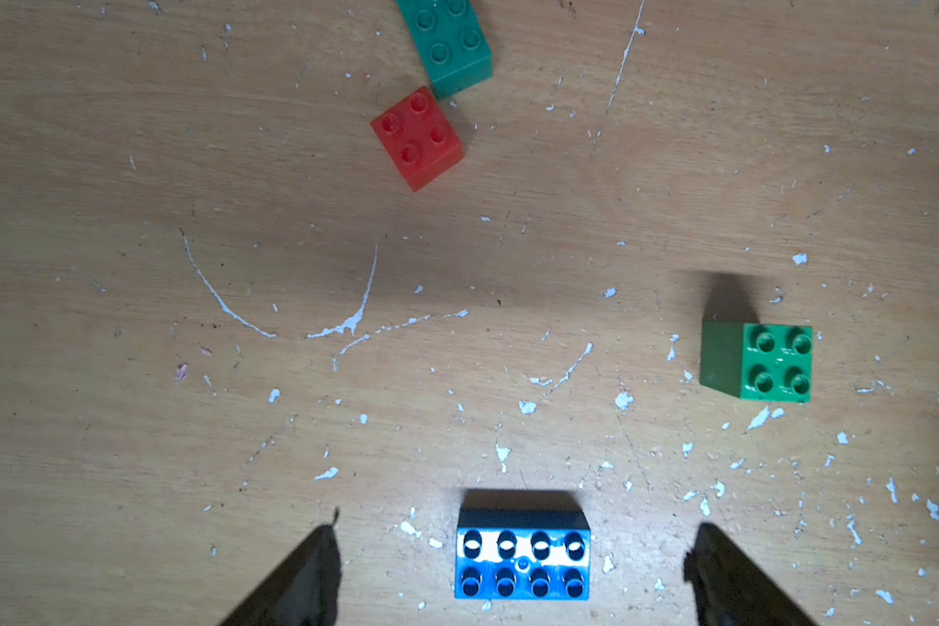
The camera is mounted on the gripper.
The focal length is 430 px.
Which gripper-frame move puts the fingers right at the small green lego brick @ (433, 0)? Measure in m. Format: JSON Count left and down and forward as positive. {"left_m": 0.033, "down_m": -0.114, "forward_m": 0.181}
